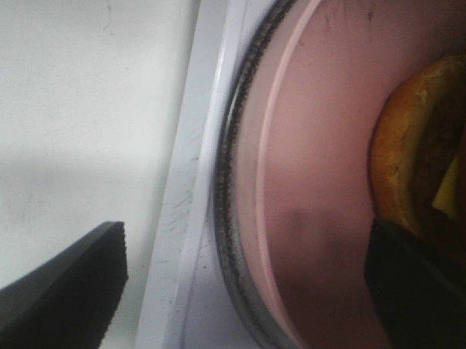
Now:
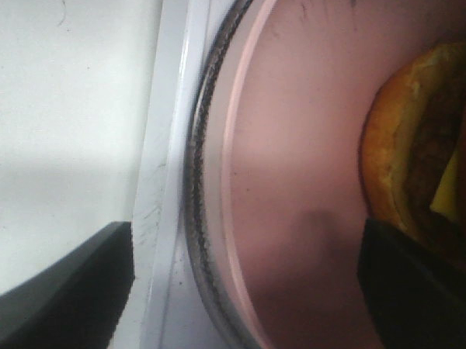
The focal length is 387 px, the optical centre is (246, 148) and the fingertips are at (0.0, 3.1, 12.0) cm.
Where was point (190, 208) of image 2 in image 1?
[219, 198]
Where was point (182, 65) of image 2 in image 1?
[217, 69]
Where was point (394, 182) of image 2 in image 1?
[400, 181]
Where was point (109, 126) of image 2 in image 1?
[143, 122]
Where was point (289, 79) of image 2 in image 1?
[311, 85]
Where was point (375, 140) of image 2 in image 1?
[384, 143]
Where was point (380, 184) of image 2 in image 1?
[387, 182]
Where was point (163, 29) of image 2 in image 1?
[199, 34]
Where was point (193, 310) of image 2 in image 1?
[216, 291]
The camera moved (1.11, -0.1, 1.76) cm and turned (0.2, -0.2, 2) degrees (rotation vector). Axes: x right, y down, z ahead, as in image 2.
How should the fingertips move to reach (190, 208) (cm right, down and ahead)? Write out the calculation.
In image 1: (219, 198)
Lens distortion: small
Without the rotation = (219, 198) rotated by (-0.2, 0.2, -2) degrees = (222, 200)
Disparity in x = 222 - 190 = 32 px
Pixels from centre = 222 - 246 = -24 px
Depth = (focal length * move right - pixels from centre * move ahead) / disparity = (387 * 1.11 - (-24) * 1.76) / 32 = (429.57 - (-42.24)) / 32 = 471.81 / 32 = 14.7 cm
Right of the camera = (x - centre x) * depth / focal length = (190 - 246) * 14.7 / 387 = -2.1 cm
Down from the camera = (y - centre y) * depth / focal length = (208 - 148) * 14.7 / 387 = 2.3 cm
Offset = (right, down, depth) - fingertips = (-2.1, 2.3, 14.7) - (0.0, 3.1, 12.0) = (-2.1, -0.8, 2.7) cm
Between the fingers? no
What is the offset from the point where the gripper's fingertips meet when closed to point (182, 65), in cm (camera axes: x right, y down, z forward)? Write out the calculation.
In image 1: (217, 69)
Lens distortion: small
Without the rotation = (217, 69) rotated by (-0.2, 0.2, -2) degrees = (216, 71)
Disparity in x = 216 - 182 = 34 px
Pixels from centre = 216 - 246 = -30 px
Depth = (focal length * move right - pixels from centre * move ahead) / disparity = (387 * 1.11 - (-30) * 1.76) / 34 = (429.57 - (-52.8)) / 34 = 482.37 / 34 = 14.2 cm
Right of the camera = (x - centre x) * depth / focal length = (182 - 246) * 14.2 / 387 = -2.3 cm
Down from the camera = (y - centre y) * depth / focal length = (65 - 148) * 14.2 / 387 = -3.0 cm
Offset = (right, down, depth) - fingertips = (-2.3, -3.0, 14.2) - (0.0, 3.1, 12.0) = (-2.3, -6.1, 2.2) cm
Between the fingers? no
